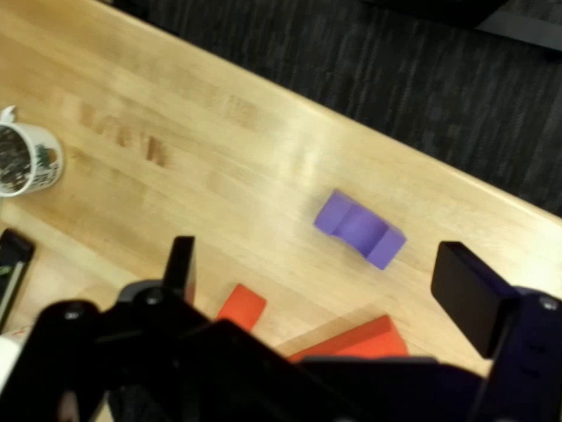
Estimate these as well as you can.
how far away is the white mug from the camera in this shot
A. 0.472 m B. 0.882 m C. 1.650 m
A
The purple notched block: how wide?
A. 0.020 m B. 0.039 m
B
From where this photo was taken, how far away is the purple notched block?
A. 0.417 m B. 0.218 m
A
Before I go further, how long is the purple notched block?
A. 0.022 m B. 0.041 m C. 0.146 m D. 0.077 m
D
